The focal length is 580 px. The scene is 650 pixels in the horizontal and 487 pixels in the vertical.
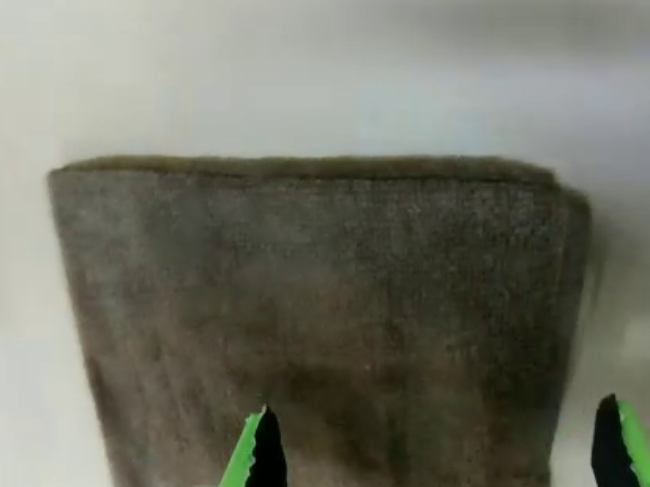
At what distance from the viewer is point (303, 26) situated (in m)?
0.151

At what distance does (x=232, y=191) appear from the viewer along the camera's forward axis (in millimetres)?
158

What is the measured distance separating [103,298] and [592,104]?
0.527 feet

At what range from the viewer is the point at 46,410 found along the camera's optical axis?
223 mm

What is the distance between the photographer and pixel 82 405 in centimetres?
21.4

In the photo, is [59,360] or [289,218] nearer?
[289,218]

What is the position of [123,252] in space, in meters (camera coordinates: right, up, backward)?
(-0.064, -0.003, -0.177)

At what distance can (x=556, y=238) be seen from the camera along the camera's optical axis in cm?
13.5

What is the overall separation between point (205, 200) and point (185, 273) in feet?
0.080

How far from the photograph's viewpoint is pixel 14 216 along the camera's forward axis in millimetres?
203

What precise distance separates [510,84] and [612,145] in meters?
0.031

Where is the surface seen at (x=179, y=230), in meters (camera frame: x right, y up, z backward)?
(-0.043, 0.004, -0.167)

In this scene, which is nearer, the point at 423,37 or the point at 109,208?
the point at 423,37

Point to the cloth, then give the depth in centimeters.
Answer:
(314, 361), 16.2 centimeters

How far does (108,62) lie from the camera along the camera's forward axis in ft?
0.569

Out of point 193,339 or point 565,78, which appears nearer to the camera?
point 565,78

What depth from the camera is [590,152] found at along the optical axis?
135mm

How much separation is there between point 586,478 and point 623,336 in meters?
0.048
